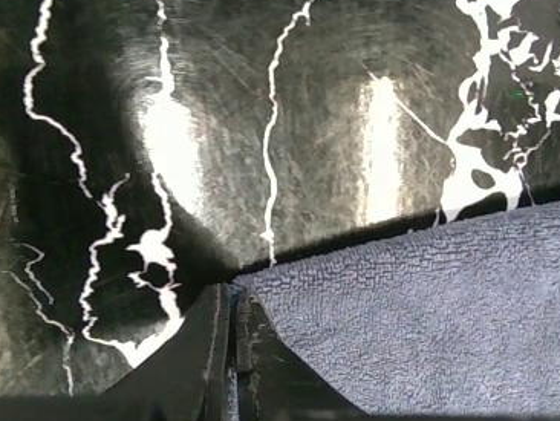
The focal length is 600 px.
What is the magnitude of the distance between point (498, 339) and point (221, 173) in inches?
3.80

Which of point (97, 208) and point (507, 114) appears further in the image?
point (507, 114)

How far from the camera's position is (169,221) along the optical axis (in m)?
0.140

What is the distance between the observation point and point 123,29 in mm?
124

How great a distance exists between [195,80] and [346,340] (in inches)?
3.09

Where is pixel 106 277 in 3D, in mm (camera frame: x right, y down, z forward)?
(-41, 16, 139)

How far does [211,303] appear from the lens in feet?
0.417

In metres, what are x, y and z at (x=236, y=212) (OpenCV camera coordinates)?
(-0.011, 0.000, 0.146)

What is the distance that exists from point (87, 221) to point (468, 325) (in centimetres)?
10.9

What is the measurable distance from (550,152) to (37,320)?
14.7 cm

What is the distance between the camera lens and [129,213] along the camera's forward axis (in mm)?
136

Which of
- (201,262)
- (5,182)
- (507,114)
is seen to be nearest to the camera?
(5,182)

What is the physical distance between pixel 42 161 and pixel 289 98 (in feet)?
0.191

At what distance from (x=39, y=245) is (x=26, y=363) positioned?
3.0 cm

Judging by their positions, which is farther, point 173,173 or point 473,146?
point 473,146

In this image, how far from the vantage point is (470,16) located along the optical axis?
0.154 metres

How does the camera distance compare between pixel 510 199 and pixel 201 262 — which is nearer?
pixel 201 262

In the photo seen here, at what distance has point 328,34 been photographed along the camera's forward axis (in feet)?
0.463

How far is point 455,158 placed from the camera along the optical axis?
0.165 meters

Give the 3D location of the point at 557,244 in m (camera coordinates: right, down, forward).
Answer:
(0.080, 0.010, 0.176)

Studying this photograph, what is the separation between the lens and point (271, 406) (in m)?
0.077

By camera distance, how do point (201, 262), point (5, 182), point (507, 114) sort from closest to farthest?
point (5, 182)
point (201, 262)
point (507, 114)

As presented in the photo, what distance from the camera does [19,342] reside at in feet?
0.445
